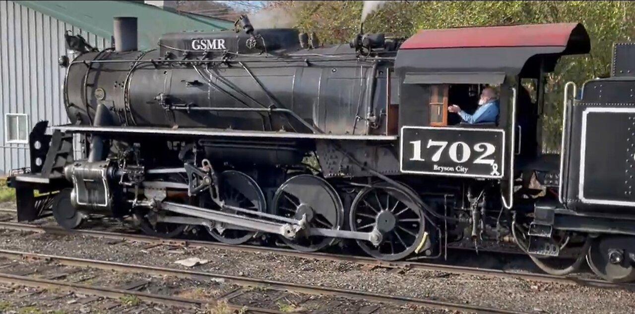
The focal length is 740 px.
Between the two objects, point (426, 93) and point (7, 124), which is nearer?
point (426, 93)

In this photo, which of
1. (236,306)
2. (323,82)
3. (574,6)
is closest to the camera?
(236,306)

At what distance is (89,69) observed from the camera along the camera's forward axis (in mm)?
11641

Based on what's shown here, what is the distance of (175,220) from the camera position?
11.0m

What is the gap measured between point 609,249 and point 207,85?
5726 mm

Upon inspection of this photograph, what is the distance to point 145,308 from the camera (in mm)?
7871

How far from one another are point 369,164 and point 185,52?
349 cm

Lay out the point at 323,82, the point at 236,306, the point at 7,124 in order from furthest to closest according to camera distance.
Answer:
the point at 7,124, the point at 323,82, the point at 236,306

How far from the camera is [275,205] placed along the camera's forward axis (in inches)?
408

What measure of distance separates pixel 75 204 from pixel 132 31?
309 cm

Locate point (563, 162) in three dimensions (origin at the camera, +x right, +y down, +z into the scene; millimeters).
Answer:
(2696, 57, 8148)

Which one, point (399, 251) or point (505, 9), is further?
point (505, 9)

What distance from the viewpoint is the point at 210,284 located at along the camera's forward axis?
881 cm

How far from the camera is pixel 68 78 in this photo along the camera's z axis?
11805mm

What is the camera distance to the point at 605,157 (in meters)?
7.86

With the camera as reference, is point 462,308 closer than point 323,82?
Yes

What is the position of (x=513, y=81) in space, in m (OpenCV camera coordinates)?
(2.20, -0.85, 8.38)

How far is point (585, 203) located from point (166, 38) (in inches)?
262

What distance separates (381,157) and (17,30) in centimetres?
1285

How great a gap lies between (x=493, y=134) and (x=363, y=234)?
2.20 metres

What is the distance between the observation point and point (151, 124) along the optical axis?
1114 cm

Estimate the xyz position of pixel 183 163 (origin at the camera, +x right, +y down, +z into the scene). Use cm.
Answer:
(-200, 9, 1112)

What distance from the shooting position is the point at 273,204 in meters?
10.4
